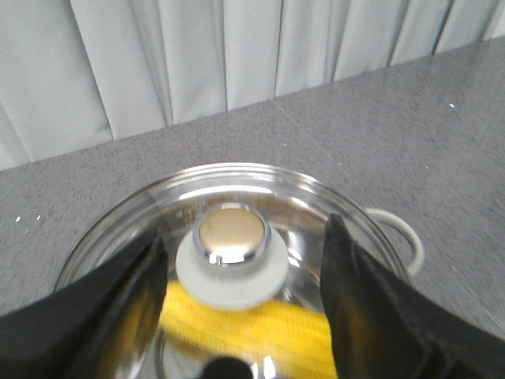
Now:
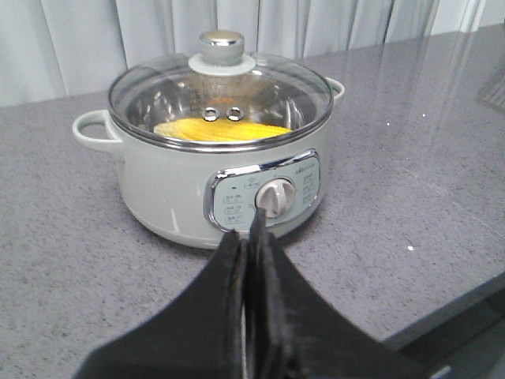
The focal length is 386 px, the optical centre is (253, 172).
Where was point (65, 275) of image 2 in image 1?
out of view
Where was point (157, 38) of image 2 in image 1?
[145, 81]
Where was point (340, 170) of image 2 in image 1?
hidden
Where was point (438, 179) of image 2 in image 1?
out of view
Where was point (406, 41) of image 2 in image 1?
[462, 48]
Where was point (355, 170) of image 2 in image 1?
hidden
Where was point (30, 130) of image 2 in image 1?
out of view
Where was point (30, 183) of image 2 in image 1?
out of view
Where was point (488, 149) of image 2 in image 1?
out of view
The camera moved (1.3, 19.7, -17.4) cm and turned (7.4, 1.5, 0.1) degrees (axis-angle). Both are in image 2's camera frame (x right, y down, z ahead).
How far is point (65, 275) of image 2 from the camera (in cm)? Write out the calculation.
Same point in image 1: out of view, so can't triangulate
Estimated depth ≈ 38.2 cm
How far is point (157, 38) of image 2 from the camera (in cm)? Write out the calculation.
Same point in image 1: (145, 81)
Lens distortion: small
Without the rotation = (145, 81) rotated by (-7.4, -1.5, -0.1) degrees = (136, 132)
Parallax in y = 132 − 38 = 94 px
Pixels from centre = 132 − 172 = -40 px
Depth = (focal length × move down − pixels from centre × move ahead) ÷ parallax = (386 × 19.7 − (-40) × (-17.4)) ÷ 94 = (7604.2 − 696) ÷ 94 = 6908.2 ÷ 94 = 73.5 cm
